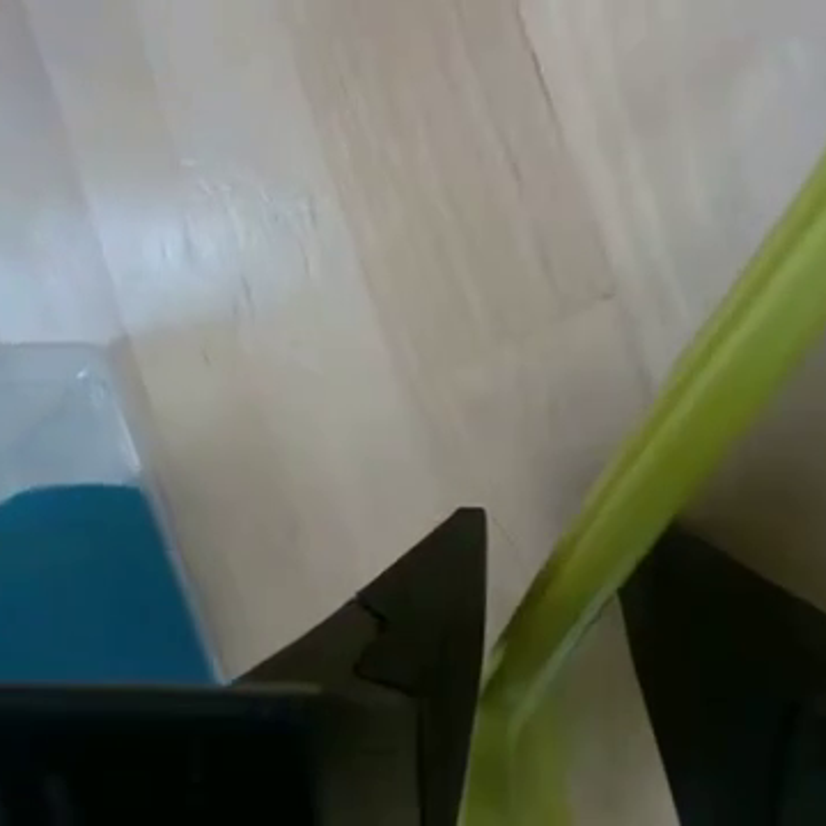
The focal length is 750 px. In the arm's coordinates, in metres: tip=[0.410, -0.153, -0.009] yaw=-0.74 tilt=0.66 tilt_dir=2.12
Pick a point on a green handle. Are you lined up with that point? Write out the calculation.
Green handle: at (744, 322)
Where the gripper would land if it went straight down: (545, 550)
Error right in the picture: about 0.029 m
Error up in the picture: about 0.035 m
Picture right, in the arm's axes = (cos(yaw), sin(yaw)) = (cos(-0.74), sin(-0.74)) = (0.738, -0.674)
Picture up, in the arm's axes = (-sin(yaw), cos(yaw)) = (0.674, 0.738)
Move = error right * picture right + error up * picture up = 0.029 * (0.738, -0.674) + 0.035 * (0.674, 0.738) = (0.045, 0.006) m
New position = tip + move = (0.410, -0.153) + (0.045, 0.006) = (0.455, -0.147) m
Distance to move = sqrt(0.045^2 + 0.006^2) = 0.045 m
Lined up (within 0.02 m)? 0.045 >= 0.02, so no
